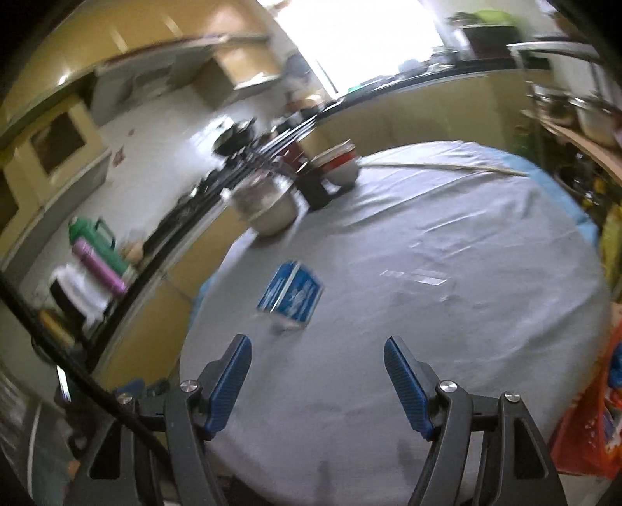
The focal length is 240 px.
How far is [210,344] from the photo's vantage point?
1.400 feet

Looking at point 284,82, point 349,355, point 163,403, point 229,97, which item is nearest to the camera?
point 163,403

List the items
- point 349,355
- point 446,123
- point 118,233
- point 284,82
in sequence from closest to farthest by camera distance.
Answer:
point 349,355
point 118,233
point 446,123
point 284,82

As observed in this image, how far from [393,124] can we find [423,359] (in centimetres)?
149.5

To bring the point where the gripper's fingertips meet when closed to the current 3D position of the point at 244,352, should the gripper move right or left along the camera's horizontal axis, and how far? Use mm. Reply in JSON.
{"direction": "left", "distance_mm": 34}

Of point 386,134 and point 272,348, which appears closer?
point 272,348

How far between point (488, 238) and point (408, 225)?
0.465 ft

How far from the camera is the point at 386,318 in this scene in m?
0.277

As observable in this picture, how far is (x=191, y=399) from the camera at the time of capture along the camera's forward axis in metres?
0.068

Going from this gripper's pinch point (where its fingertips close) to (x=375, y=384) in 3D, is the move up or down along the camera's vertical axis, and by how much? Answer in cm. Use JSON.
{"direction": "down", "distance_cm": 7.8}

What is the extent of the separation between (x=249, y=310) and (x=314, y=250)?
170 millimetres

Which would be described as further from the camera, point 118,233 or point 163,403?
point 118,233

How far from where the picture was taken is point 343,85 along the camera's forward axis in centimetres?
162.7

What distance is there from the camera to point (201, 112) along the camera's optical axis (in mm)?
1279

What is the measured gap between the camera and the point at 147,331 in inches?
22.18

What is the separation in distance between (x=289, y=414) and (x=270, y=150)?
1113mm

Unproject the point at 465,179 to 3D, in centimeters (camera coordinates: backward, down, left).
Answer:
(-37.4, -18.6, -29.6)

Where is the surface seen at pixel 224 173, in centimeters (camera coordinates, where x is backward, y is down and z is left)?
(-107.1, -50.6, 45.6)

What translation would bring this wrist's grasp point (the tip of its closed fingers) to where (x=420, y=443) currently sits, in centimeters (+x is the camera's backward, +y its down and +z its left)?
(-2.8, 11.3, -9.3)

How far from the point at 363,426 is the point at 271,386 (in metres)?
0.140

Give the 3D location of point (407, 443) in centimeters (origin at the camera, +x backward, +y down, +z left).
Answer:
(-16.3, 15.2, -8.4)

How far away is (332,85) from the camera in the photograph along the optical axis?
5.388 feet

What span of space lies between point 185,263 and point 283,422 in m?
0.622

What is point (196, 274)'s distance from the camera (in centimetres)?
71.9

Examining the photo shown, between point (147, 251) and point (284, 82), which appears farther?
point (284, 82)

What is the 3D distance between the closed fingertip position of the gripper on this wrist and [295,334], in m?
0.215

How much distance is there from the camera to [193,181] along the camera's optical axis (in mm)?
1279
